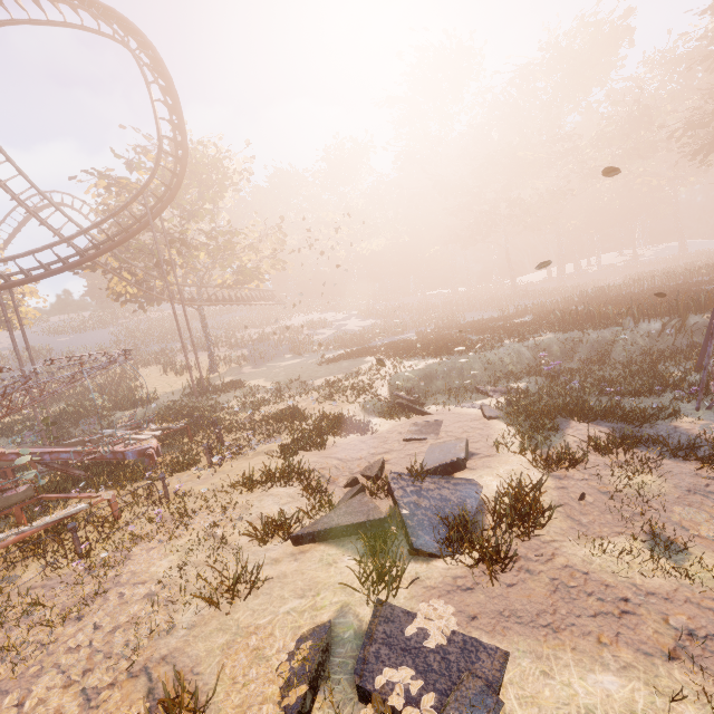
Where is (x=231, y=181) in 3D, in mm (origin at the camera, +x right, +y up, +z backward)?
(-11558, 16181, -32875)

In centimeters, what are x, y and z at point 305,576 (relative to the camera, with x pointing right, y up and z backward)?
(-83, -350, -570)

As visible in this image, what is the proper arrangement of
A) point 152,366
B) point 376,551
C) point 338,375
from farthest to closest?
point 152,366, point 338,375, point 376,551

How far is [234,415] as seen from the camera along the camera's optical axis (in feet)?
54.8

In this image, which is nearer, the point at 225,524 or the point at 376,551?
the point at 376,551

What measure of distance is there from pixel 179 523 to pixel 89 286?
7258cm

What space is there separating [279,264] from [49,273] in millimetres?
16811

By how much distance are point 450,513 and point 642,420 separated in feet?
18.4

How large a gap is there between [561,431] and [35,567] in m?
11.9

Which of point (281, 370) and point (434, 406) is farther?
point (281, 370)

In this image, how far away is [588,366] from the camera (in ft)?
47.9

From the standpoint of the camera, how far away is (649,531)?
5.21 meters

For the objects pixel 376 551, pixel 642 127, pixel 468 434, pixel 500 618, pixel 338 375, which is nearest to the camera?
pixel 500 618

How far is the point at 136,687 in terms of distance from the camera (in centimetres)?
432

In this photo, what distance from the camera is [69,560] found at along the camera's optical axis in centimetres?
695

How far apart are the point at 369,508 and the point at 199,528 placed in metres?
3.58

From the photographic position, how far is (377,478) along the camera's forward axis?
8.24 m

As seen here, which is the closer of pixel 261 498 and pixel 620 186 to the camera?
pixel 261 498

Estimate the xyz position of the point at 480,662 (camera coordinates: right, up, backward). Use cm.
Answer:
(130, -322, -377)

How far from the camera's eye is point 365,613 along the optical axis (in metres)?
4.73

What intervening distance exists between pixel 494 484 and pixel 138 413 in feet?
73.8

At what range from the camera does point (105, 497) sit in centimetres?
823

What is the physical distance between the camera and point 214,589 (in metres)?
5.23
